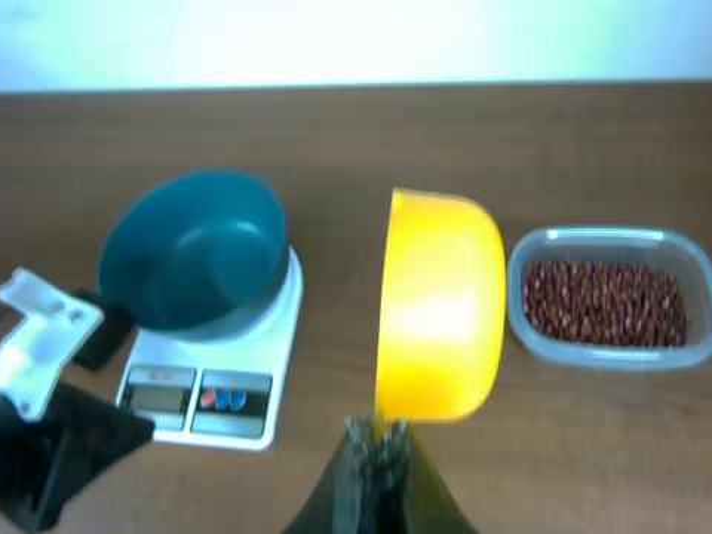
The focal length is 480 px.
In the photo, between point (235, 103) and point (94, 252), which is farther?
point (235, 103)

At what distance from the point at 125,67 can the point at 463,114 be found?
48.4 cm

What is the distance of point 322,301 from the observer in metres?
0.49

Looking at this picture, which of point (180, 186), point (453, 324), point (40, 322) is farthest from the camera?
point (180, 186)

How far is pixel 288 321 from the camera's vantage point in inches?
18.14

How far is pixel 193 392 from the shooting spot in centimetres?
44.4

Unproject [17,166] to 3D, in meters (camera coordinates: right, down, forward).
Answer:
(-0.462, -0.137, 0.684)

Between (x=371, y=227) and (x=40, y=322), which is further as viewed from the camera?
(x=371, y=227)

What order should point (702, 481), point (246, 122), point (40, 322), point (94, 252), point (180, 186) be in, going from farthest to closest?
1. point (246, 122)
2. point (94, 252)
3. point (180, 186)
4. point (702, 481)
5. point (40, 322)

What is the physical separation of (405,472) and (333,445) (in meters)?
0.37

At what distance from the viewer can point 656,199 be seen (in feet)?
1.60

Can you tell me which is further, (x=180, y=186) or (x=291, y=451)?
(x=180, y=186)

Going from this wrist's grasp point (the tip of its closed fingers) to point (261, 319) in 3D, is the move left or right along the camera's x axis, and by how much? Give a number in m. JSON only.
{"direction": "left", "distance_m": 0.088}

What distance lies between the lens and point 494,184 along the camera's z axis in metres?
0.53

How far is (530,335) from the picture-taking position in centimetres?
36.0

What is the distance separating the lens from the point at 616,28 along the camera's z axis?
53.4cm

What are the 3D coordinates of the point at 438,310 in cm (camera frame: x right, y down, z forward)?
(1.8, 0.9, 10.3)

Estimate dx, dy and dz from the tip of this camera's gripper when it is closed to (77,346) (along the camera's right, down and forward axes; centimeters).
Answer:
(-16.5, 1.1, 19.1)

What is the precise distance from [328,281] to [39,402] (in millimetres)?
278

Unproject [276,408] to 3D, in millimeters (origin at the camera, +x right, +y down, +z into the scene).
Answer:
(-69, 124, 427)

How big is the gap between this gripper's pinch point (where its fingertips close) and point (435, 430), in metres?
0.34

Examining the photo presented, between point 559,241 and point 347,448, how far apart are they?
374 millimetres

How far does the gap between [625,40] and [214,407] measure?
1.970ft

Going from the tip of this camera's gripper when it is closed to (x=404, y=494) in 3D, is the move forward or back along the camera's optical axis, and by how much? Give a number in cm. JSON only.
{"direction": "back", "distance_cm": 3.1}

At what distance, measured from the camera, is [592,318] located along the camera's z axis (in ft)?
1.27

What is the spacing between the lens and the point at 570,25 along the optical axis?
0.54 metres

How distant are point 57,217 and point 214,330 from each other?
1.194 feet
